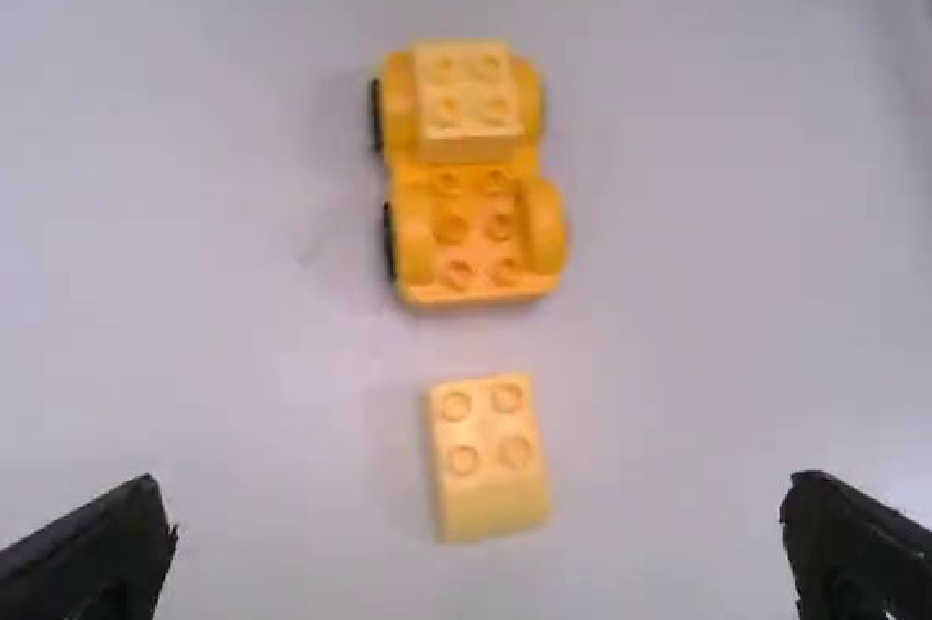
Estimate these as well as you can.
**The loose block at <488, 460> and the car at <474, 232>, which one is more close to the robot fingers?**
the loose block

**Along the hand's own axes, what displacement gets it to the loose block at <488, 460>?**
3 mm to the right / 61 mm down / 78 mm forward

